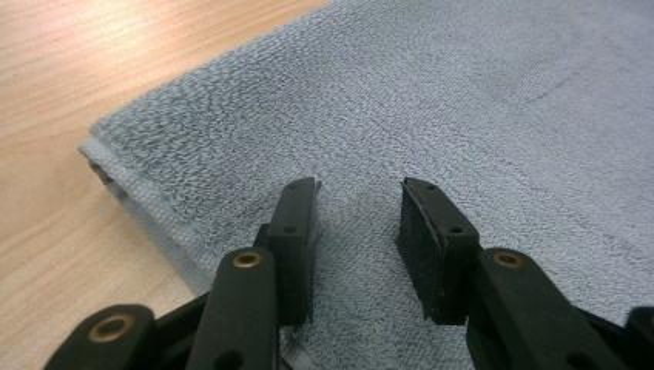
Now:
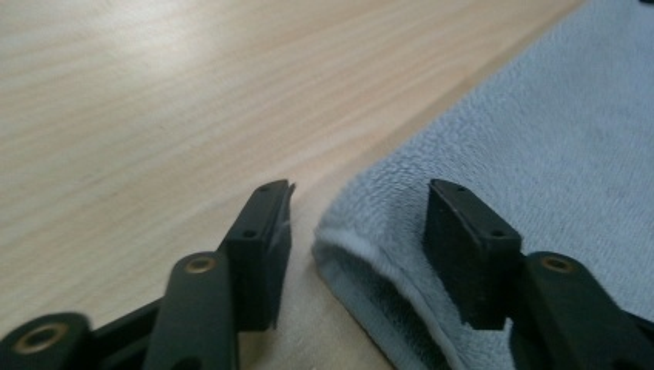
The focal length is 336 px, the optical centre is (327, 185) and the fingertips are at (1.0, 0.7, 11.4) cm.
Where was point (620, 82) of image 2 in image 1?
[465, 13]
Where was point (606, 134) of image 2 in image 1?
[436, 57]
